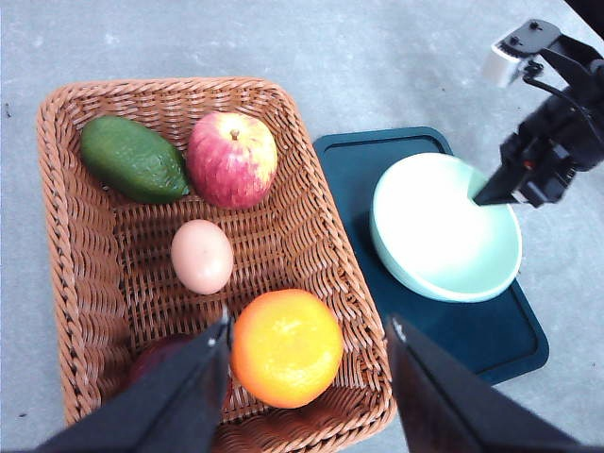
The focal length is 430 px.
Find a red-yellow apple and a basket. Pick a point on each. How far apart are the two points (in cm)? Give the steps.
Red-yellow apple: pixel (231, 155), depth: about 31.4 cm
Basket: pixel (120, 297), depth: about 31.2 cm
Offset across the image: about 13.1 cm
Depth offset = 31.4 - 31.2 = 0.2 cm
Total distance = sqrt(offset across the image^2 + depth offset^2) = sqrt(13.1^2 + 0.2^2) = 13.1 cm
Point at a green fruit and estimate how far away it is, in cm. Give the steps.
Location: (126, 155)
Edge pixels: (118, 190), (152, 131)
Size in pixels = sqrt((152 - 118)^2 + (190 - 131)^2) = 68 px
True size: about 5.2 cm
Distance = focal length * true size / size in pixels = 430 * 5.2 / 68 = 32.9 cm
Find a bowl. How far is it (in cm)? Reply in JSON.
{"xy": [454, 249], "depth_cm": 41.3}
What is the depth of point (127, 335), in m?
0.306
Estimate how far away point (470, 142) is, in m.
0.506
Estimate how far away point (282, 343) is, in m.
0.273
